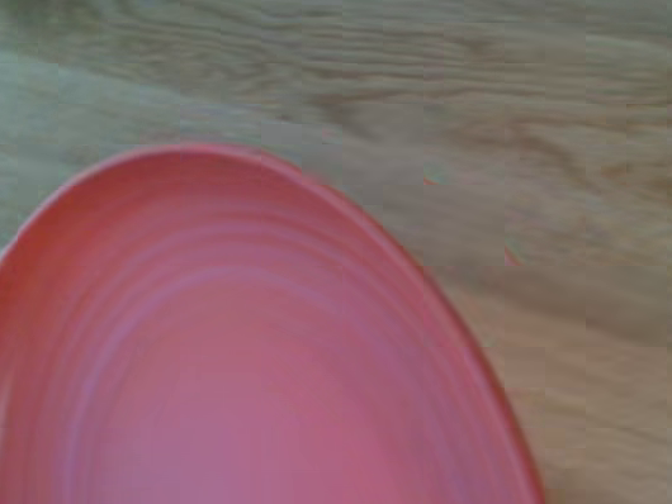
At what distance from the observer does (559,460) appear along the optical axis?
0.251 metres

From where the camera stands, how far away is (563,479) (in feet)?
0.820

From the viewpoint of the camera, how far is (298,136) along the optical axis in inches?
12.21

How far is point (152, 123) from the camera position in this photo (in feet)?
1.121

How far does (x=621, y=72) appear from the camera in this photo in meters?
0.261

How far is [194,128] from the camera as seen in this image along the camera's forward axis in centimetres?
33.2
